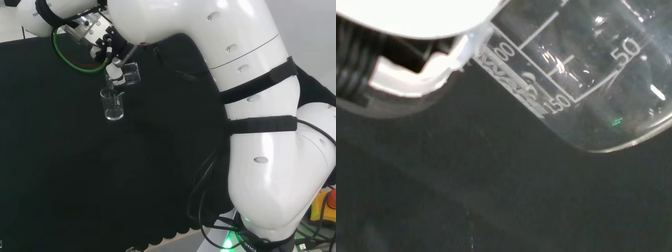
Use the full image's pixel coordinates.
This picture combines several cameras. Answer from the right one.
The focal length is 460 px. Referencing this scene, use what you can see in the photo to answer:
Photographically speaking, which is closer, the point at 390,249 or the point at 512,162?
the point at 390,249

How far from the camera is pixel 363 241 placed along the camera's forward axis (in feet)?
0.811

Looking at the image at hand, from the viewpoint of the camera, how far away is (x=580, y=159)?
32.6cm

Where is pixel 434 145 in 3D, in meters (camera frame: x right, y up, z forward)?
(-0.042, -0.011, 0.273)

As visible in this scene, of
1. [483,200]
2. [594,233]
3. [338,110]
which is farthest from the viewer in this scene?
[594,233]

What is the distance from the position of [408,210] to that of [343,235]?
0.038 m

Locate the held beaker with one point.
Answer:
[611,51]

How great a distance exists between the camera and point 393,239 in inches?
10.05

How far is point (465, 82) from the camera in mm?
287

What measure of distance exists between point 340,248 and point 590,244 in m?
0.169

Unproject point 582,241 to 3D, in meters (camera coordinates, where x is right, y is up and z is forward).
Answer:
(0.054, -0.079, 0.320)

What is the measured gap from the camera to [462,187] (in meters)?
0.280

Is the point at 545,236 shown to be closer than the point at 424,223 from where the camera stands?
No

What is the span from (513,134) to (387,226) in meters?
0.099

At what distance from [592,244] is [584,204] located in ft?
0.093

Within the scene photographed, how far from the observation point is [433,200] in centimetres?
26.9

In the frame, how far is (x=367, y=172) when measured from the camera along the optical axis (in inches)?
9.92

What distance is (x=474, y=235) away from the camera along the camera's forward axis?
280 mm
